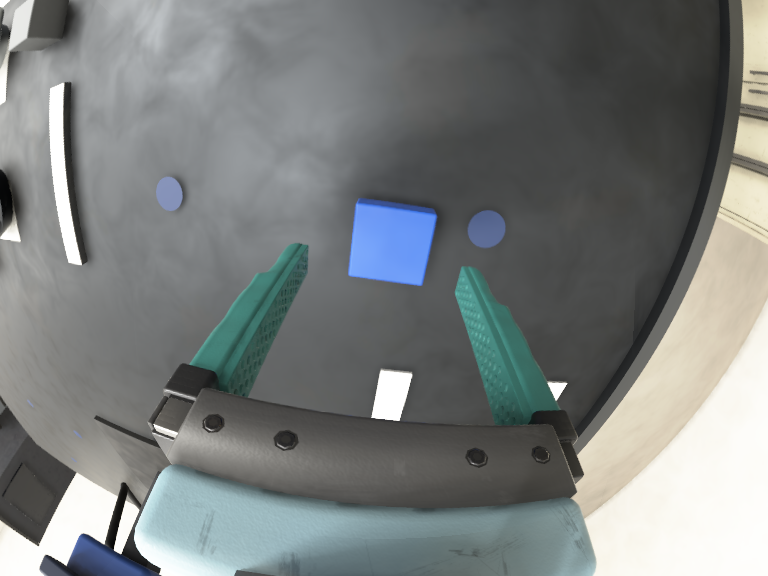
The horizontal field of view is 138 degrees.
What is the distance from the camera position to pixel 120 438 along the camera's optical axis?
1.369ft

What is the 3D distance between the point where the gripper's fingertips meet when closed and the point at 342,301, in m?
0.106

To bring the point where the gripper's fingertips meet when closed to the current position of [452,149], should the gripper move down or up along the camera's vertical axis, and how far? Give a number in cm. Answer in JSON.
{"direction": "up", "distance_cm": 8.6}

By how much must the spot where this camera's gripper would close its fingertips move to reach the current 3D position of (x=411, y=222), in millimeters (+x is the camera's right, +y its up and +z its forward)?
(19, 35, 46)

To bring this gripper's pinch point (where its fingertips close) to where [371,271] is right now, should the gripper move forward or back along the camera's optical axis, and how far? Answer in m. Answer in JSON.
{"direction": "forward", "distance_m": 0.064}

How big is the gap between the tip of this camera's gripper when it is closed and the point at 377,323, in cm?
11.6

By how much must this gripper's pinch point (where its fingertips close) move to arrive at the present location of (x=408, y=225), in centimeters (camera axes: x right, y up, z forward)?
(1.7, 3.3, 4.7)

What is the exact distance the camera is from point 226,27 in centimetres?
15.8

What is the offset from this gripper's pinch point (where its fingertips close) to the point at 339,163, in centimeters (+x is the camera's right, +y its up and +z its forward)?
(-3.1, 7.8, 4.4)

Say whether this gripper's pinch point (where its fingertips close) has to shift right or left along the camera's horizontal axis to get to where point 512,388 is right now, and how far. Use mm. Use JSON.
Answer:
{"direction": "right", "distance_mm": 39}

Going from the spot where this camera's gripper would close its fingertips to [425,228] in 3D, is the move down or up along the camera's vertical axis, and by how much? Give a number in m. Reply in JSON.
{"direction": "up", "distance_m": 0.031}

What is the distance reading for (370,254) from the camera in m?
0.226

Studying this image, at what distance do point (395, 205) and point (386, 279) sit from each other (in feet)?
0.179

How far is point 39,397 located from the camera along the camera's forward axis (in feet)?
1.433

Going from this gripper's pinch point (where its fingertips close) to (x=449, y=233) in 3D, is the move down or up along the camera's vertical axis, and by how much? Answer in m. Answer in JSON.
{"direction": "up", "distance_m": 0.031}

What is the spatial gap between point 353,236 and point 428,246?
0.174ft

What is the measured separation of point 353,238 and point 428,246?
0.053 m

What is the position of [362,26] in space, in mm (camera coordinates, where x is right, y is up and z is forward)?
(-14, 175, 163)

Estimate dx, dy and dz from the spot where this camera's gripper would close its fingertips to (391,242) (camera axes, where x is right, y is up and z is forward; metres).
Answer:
(0.005, 0.022, 0.053)

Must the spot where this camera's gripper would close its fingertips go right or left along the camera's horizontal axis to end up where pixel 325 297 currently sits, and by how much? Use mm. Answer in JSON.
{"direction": "left", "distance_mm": 49}
